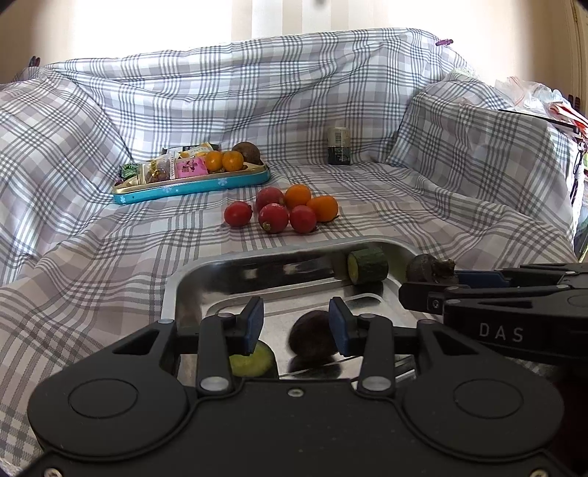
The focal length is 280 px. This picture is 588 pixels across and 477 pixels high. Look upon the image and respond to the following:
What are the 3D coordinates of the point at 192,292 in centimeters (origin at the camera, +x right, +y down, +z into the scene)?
(-9.3, 4.6, 22.8)

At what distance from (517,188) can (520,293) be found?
336 millimetres

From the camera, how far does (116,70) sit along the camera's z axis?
0.444m

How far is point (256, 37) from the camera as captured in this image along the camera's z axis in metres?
0.539

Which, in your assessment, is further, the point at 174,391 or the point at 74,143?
the point at 74,143

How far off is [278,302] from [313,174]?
0.346m

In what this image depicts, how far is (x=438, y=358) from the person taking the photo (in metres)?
0.066

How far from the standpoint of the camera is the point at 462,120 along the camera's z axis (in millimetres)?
406

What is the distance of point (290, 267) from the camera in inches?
10.52

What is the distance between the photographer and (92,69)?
16.64 inches

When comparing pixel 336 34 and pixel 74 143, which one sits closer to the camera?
pixel 74 143

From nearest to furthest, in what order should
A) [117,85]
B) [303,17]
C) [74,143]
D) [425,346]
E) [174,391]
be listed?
[174,391] → [425,346] → [74,143] → [117,85] → [303,17]

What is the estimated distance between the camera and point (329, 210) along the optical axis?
0.346 meters

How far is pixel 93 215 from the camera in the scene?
0.364m

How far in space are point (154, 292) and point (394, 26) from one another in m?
0.862

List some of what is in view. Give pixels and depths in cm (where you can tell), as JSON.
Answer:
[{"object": "checked cloth", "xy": [110, 239], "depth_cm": 30.3}, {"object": "cucumber chunk", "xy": [367, 265], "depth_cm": 26.2}, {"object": "small jar", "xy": [338, 146], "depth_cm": 61.7}, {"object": "dark fruit", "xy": [312, 336]}]

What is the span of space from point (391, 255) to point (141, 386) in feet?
0.905

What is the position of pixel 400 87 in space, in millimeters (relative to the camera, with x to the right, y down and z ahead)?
(261, -388, 583)
